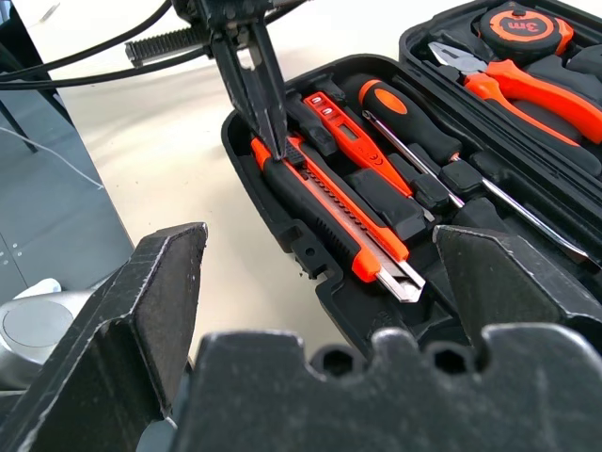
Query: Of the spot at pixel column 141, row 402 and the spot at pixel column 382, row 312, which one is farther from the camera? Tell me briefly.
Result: My answer is the spot at pixel column 382, row 312.
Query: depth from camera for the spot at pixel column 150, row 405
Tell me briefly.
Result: Maybe 6.6 cm.
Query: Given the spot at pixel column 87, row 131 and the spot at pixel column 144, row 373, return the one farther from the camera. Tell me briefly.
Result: My answer is the spot at pixel column 87, row 131.
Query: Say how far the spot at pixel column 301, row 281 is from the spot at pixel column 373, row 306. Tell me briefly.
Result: roughly 5.0 cm
